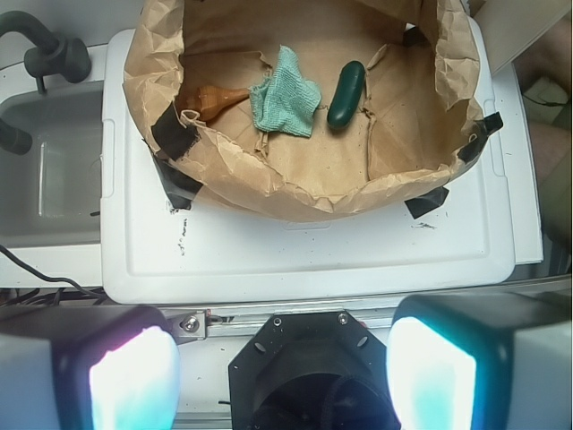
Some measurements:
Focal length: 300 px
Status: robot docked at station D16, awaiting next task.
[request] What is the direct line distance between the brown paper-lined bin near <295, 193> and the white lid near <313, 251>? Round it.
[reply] 0.14 m
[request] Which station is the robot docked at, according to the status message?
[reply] The robot is docked at station D16.
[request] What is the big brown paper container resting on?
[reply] It is resting on a flat white plastic surface.
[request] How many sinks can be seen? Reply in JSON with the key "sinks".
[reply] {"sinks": 1}
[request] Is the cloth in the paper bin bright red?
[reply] No, it's pale green.
